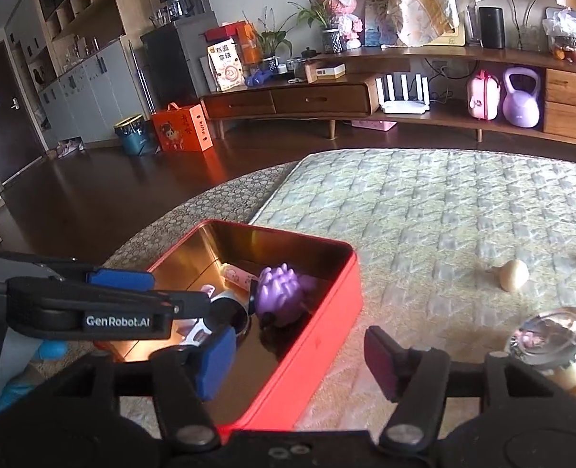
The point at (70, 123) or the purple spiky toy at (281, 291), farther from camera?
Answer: point at (70, 123)
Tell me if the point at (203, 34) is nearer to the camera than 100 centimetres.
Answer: No.
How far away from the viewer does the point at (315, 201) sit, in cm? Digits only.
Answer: 48.1
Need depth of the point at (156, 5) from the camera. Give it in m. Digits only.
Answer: 2.177
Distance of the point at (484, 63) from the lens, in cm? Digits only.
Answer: 131.5
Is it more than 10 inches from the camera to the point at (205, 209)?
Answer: Yes.
